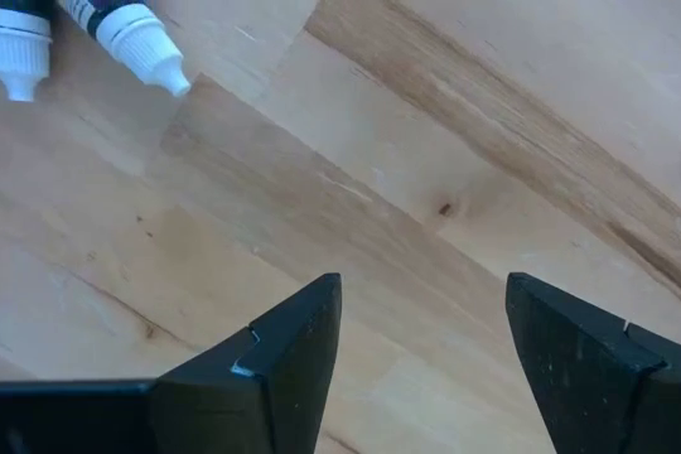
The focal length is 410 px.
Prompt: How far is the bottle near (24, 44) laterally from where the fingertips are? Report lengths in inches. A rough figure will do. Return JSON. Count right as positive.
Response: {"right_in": -5}

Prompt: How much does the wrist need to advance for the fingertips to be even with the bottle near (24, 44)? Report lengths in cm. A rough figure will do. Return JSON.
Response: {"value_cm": 3}

